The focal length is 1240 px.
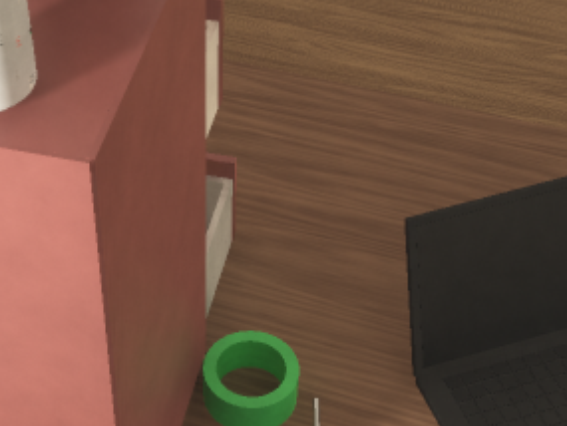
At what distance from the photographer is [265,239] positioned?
1.546 m

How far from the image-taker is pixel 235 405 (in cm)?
131.4

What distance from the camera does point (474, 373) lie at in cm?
140.5

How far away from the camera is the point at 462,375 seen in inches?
55.16

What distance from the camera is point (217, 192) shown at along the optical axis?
1.463 meters

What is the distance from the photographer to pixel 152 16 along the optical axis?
915 millimetres

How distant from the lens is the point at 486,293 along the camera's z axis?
1.386m

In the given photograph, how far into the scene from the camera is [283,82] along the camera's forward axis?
5.751 ft

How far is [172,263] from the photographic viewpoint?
3.715 feet
